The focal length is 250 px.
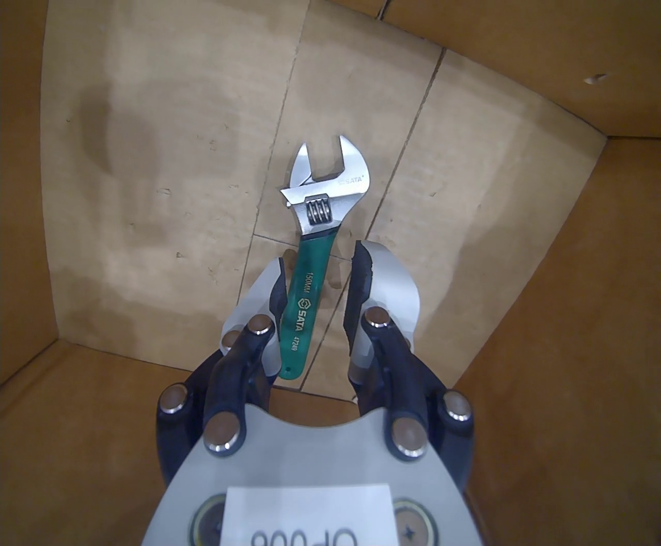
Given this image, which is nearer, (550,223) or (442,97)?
(442,97)

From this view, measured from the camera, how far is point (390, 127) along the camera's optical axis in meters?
0.115

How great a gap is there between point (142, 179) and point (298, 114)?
0.082 meters

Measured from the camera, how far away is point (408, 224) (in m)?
0.135

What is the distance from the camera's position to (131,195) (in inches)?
4.76

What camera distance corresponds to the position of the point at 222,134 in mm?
113

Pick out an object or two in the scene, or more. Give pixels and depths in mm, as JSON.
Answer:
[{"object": "adjustable wrench", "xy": [323, 207], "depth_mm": 120}]

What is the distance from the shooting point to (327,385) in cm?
18.1

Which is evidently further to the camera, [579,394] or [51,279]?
[51,279]

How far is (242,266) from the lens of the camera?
0.140m

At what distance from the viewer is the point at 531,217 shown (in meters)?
0.136

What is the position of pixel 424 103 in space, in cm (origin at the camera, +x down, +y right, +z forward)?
(-7.4, 4.7, 11.1)

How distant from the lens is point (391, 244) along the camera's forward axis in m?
0.139

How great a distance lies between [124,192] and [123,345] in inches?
4.00

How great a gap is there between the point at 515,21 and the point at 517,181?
0.078 metres

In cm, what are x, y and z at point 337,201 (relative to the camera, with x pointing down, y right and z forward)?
(-3.0, 0.7, 12.0)

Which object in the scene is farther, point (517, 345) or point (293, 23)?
point (517, 345)

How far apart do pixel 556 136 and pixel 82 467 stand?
0.288m
